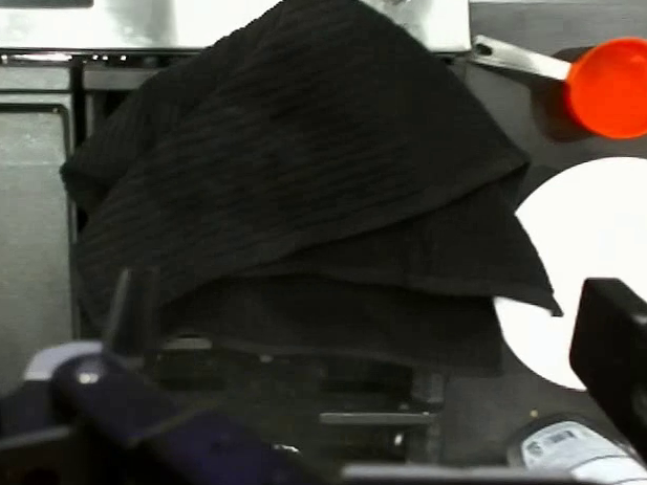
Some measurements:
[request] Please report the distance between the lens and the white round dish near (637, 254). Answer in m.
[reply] Approximately 0.548 m
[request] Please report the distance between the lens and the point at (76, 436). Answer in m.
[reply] Approximately 0.106 m
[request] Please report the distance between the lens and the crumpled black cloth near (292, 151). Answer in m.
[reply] Approximately 0.464 m
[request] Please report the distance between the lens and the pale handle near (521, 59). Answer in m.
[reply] Approximately 0.582 m
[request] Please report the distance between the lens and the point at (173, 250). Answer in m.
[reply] Approximately 0.458 m
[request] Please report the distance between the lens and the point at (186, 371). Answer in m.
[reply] Approximately 0.548 m
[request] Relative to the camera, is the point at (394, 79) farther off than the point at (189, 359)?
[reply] No
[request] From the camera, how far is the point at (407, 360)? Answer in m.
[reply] Approximately 0.486 m
